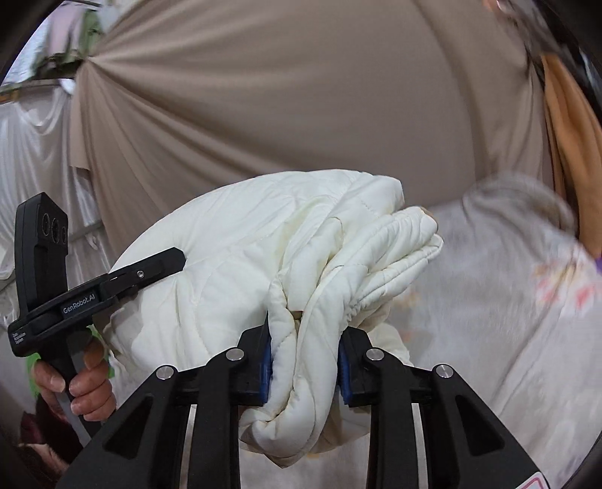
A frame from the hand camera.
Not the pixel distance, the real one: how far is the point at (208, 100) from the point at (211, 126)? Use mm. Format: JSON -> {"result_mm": 75}
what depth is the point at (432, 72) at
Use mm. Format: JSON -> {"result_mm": 333}
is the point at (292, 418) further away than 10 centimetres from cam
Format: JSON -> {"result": false}
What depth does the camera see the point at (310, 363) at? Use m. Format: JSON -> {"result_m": 0.078}
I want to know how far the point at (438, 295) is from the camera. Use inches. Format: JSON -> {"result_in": 14.5}
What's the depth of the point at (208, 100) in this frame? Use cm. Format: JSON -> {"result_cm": 46.3}
